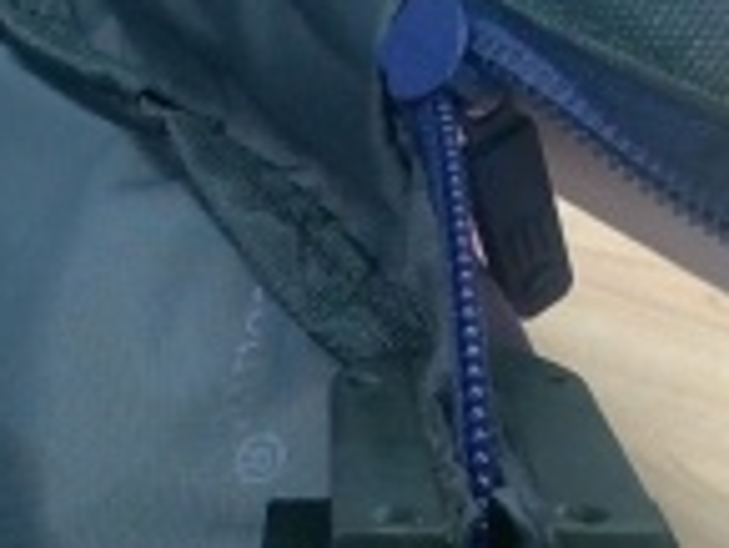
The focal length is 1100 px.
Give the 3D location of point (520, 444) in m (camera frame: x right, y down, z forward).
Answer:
(0.013, 0.014, 0.090)

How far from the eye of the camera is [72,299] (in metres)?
0.166

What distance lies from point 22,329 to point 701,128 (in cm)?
10.5

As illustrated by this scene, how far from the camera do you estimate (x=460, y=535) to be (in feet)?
0.268

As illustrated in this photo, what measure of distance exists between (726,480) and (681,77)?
0.487ft

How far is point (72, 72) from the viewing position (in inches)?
7.67

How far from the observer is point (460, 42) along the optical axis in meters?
0.112

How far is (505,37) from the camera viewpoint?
11.0cm

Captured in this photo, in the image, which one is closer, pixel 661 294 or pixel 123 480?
pixel 123 480

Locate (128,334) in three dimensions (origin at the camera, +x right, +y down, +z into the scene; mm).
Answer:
(-35, 9, 160)

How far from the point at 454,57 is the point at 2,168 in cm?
10.5

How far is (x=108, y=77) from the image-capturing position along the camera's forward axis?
0.189 metres

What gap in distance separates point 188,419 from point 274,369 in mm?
13

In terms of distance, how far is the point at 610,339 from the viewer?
0.261 m

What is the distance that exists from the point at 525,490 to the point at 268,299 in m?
0.079

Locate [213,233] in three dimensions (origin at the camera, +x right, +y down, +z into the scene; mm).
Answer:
(-23, -6, 168)

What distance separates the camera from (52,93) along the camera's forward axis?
19.7 cm

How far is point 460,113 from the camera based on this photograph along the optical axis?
0.392 ft

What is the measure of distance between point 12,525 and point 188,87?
77 millimetres
